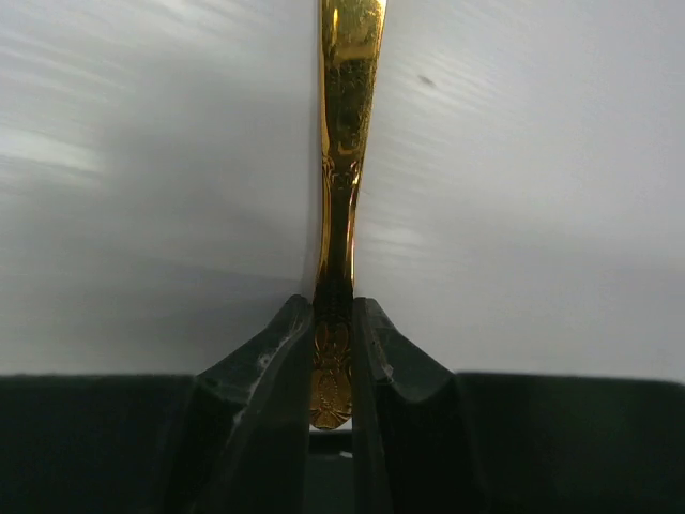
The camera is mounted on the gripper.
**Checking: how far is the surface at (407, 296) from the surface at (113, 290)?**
97 millimetres

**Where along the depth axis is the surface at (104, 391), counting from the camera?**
33 millimetres

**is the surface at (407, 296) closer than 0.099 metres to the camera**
no

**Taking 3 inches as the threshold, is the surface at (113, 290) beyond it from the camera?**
yes

